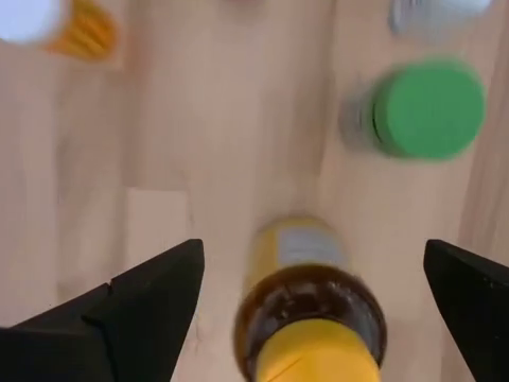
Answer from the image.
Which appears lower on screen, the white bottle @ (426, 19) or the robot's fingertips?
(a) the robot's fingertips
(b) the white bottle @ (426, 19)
(a)
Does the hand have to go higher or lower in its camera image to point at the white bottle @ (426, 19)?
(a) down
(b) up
(b)
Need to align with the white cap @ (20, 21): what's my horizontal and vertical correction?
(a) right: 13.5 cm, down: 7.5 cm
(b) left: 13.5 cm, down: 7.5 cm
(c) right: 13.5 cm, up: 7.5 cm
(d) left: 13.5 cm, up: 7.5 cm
(d)
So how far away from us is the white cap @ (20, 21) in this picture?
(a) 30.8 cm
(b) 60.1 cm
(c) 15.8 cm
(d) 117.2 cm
(c)
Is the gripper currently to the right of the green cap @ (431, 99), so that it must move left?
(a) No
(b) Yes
(a)
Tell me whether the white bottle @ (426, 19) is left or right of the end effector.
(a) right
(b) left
(a)
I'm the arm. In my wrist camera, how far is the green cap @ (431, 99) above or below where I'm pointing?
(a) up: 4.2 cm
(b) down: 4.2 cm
(a)
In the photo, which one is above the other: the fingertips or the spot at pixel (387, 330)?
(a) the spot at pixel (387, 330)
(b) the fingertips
(b)
